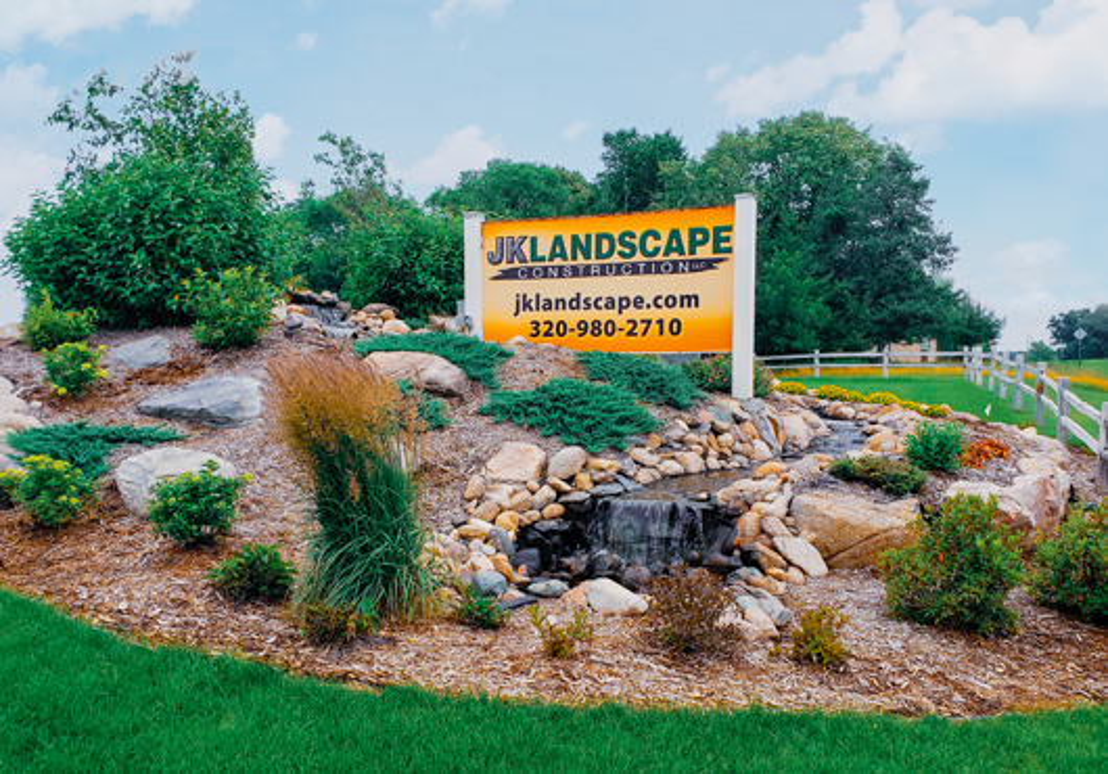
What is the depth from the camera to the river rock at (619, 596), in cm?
528.5
